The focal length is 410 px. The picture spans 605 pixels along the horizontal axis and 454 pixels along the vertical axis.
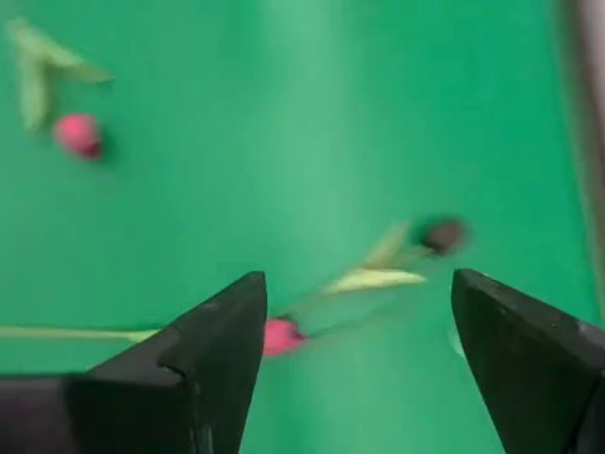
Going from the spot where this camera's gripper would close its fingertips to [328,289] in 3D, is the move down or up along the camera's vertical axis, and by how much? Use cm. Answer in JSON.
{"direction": "down", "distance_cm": 4.4}

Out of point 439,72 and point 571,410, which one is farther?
point 439,72

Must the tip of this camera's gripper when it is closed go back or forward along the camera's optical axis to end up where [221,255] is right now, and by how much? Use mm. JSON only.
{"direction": "forward", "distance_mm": 299}

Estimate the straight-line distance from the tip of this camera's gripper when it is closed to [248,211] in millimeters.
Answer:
313

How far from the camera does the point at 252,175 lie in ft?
1.366

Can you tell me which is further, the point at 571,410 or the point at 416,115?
the point at 416,115

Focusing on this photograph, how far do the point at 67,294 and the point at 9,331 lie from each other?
0.199ft

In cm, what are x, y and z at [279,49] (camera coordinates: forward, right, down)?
(42.9, -2.4, -18.5)

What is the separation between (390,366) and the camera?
0.410 meters

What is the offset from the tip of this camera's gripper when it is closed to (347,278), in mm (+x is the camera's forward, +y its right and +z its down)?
(304, 31, 33)

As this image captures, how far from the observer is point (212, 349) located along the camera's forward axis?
0.071 m

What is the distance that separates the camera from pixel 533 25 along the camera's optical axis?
45.1 cm

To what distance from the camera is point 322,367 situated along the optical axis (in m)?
0.405

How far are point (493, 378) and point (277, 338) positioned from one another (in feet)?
1.021

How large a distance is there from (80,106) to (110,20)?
0.308ft

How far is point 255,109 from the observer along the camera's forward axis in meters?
0.422

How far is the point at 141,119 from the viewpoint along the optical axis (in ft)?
1.359

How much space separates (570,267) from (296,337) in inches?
11.94

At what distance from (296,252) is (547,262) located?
0.270 metres

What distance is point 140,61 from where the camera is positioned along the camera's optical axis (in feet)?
1.374

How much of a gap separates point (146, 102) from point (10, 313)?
0.239 meters

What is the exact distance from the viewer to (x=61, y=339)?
1.287ft

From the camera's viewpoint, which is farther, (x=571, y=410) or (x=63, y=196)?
(x=63, y=196)

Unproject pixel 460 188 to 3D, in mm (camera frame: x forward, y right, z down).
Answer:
(430, 168, -41)

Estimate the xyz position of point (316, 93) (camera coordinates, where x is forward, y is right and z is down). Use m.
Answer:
(0.427, 0.016, -0.139)
